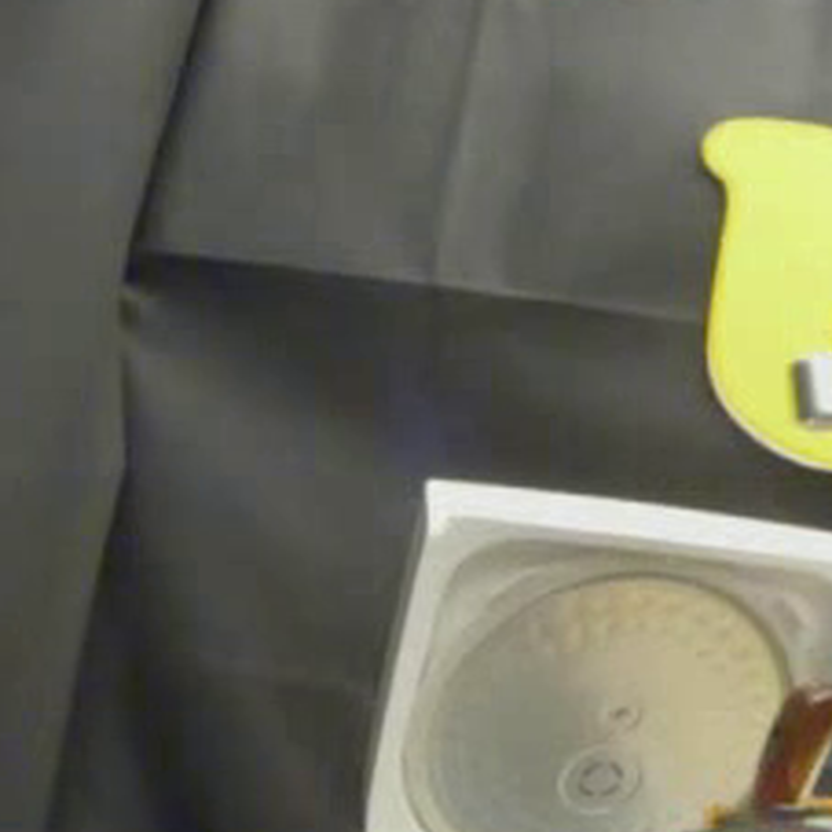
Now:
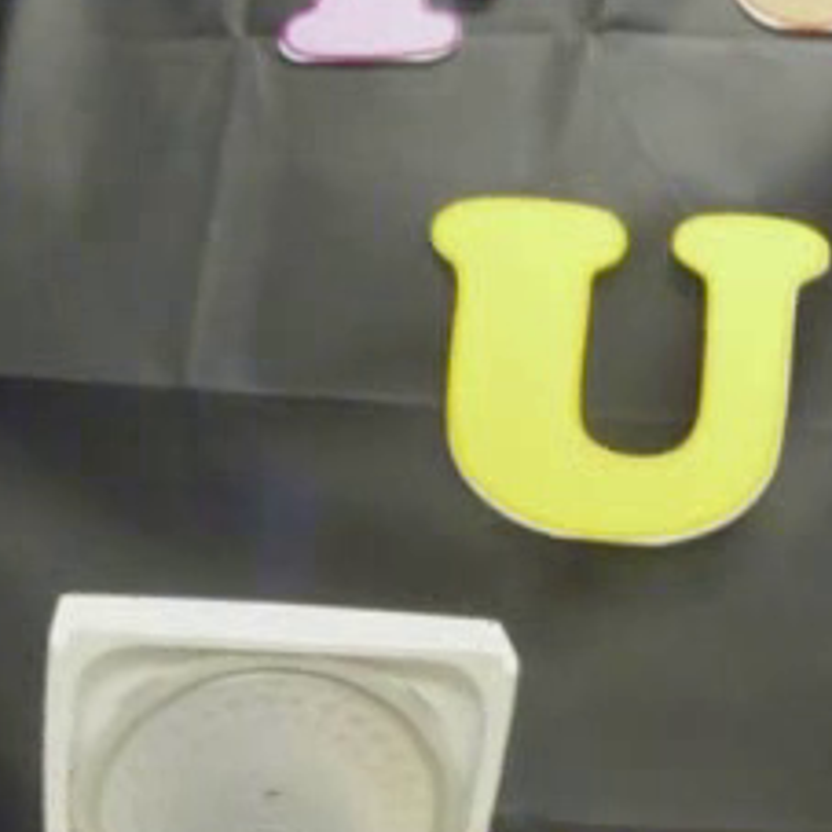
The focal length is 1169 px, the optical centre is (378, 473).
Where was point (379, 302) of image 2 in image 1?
[642, 214]
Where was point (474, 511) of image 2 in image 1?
[730, 435]
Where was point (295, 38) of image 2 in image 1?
out of view
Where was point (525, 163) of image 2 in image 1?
[795, 89]
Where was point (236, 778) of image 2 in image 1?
[586, 693]
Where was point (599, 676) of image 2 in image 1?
out of view
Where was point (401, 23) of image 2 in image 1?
out of view
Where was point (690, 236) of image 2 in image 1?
out of view
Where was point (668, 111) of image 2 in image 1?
out of view
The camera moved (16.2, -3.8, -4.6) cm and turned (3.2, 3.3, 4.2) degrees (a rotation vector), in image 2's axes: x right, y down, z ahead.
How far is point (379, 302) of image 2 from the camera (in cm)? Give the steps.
In image 1: (642, 214)
Lens distortion: too large to triangulate
Estimated depth ≈ 109.6 cm
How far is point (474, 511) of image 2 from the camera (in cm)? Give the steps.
In image 1: (730, 435)
Lens distortion: too large to triangulate
Estimated depth ≈ 105.7 cm
